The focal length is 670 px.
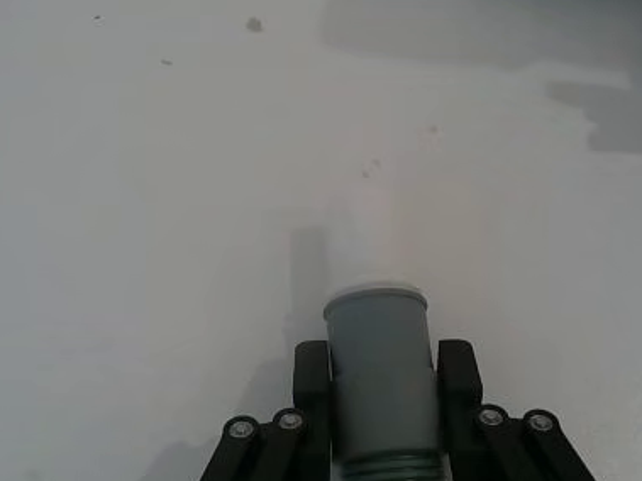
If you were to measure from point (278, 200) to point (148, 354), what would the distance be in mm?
58

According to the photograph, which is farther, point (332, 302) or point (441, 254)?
point (441, 254)

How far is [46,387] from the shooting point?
0.545 ft

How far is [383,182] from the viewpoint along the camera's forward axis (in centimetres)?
20.6

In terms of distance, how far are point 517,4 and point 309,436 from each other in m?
0.185

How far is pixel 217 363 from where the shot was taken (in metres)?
0.174

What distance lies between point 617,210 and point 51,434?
177 millimetres

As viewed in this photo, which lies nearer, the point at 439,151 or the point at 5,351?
the point at 5,351

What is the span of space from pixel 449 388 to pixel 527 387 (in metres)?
0.043

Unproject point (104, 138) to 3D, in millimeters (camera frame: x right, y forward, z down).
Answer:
(-63, 201, -30)

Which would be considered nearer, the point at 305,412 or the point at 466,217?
the point at 305,412

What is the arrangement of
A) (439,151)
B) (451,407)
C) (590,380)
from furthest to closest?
(439,151) > (590,380) > (451,407)

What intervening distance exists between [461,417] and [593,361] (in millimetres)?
63

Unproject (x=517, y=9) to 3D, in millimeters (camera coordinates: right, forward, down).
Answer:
(73, 249, -85)

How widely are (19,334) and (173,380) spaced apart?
0.133ft

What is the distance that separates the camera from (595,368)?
18.4 centimetres

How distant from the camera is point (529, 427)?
13.9cm

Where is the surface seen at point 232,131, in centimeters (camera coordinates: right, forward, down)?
(-2.6, 20.8, -3.3)

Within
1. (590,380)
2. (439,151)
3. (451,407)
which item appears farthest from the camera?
(439,151)

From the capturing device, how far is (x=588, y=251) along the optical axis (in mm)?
203

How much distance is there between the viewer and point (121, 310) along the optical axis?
0.177 metres

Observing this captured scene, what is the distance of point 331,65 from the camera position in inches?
8.87

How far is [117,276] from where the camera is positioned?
18.2 cm
